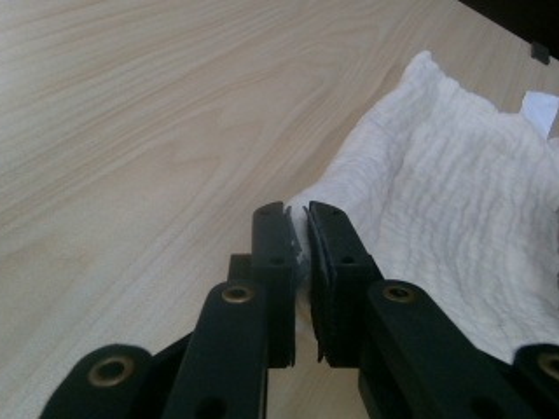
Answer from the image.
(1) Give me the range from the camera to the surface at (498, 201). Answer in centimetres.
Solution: Its depth is about 22.9 centimetres.
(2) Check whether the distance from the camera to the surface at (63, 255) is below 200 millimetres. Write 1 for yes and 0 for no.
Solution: 1
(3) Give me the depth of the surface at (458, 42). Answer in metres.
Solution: I'd say 0.388 metres.
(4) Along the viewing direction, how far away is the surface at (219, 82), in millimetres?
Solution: Roughly 225 millimetres.
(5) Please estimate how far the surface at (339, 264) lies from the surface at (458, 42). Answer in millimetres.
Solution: About 395 millimetres.
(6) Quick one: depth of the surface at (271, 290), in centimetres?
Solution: 7.8 centimetres.
